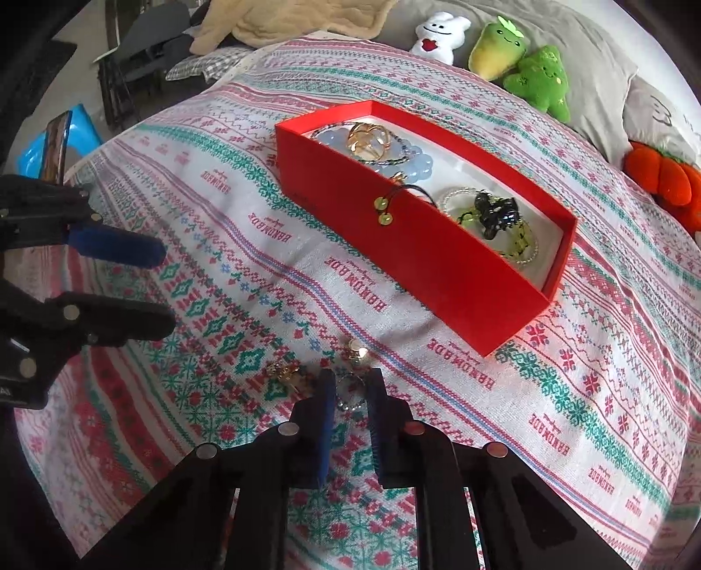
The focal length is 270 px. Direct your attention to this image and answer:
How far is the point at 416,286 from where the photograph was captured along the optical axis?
0.455 feet

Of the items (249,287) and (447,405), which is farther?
(249,287)

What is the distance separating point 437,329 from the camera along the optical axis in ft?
0.450

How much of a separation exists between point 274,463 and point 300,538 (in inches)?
2.05

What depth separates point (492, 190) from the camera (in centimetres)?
14.5

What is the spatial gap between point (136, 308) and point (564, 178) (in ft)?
1.377

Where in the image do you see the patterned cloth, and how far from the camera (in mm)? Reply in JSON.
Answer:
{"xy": [570, 417], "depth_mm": 112}

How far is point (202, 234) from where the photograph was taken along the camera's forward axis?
0.155m

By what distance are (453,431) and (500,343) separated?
1.88 inches

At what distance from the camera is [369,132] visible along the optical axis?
0.148 meters

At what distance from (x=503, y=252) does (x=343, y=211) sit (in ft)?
0.292

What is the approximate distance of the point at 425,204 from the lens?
10.2 cm

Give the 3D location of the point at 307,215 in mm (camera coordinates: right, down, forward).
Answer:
(-30, -62, 171)

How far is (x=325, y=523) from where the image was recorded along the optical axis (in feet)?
0.274

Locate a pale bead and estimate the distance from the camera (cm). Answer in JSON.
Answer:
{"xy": [358, 352], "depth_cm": 13.1}

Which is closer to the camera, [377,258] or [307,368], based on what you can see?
[307,368]

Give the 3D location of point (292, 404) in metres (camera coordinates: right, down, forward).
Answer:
(-0.027, 0.043, 0.113)

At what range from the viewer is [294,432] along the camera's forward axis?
3.00 inches
